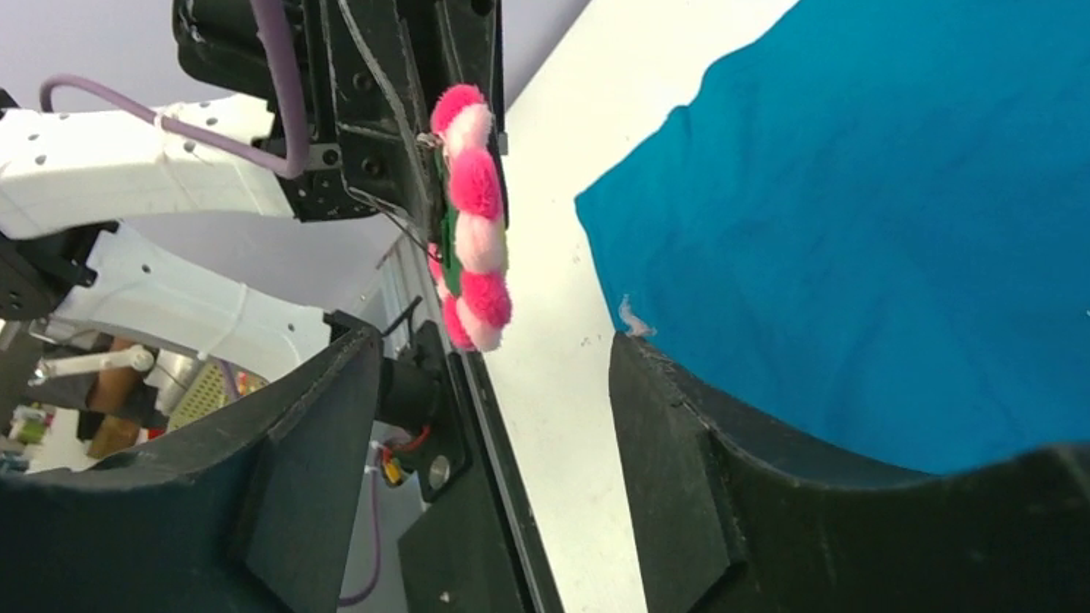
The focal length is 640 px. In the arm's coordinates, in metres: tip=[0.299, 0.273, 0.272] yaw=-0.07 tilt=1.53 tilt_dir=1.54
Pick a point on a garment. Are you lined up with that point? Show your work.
Garment: at (859, 223)
Where the gripper would land if lowered straight down: (926, 528)
Gap right in the image ~ 0.025 m, after correcting for the viewing angle (in raw pixels, the point is left of the landing spot)
Gap up in the image ~ 0.166 m
Image right, in the arm's axes = (cos(yaw), sin(yaw)) = (cos(-0.07), sin(-0.07)) = (0.998, -0.070)
Image up, in the arm's axes = (-sin(yaw), cos(yaw)) = (0.070, 0.998)
Move = gap right * image right + gap up * image up = 0.025 * (0.998, -0.070) + 0.166 * (0.070, 0.998) = (0.037, 0.164) m
New position = tip + move = (0.299, 0.273) + (0.037, 0.164) = (0.336, 0.437) m
Length of the move = sqrt(0.037**2 + 0.164**2) = 0.168 m
Lined up (within 0.02 m)? 0.168 >= 0.02, so no
